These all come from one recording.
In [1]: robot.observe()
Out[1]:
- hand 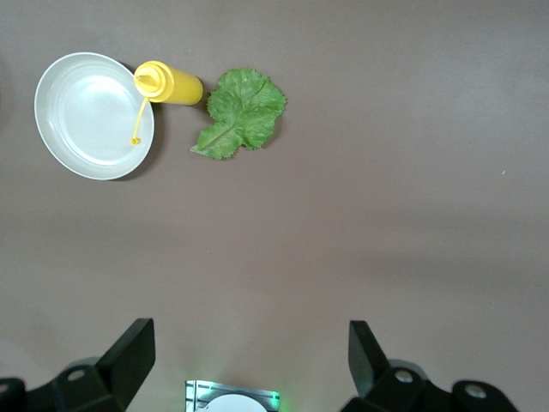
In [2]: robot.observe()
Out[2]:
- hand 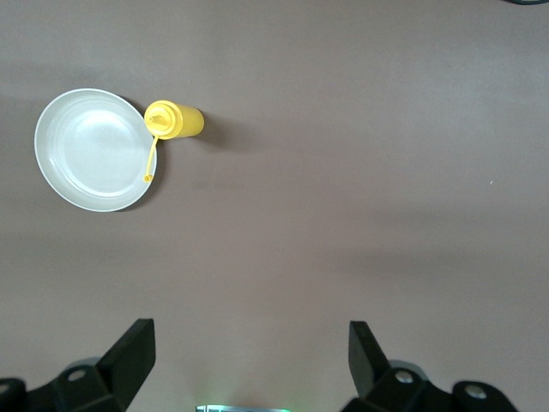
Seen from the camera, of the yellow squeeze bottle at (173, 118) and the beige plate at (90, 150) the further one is the beige plate.
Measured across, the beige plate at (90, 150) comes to 18.1 cm.
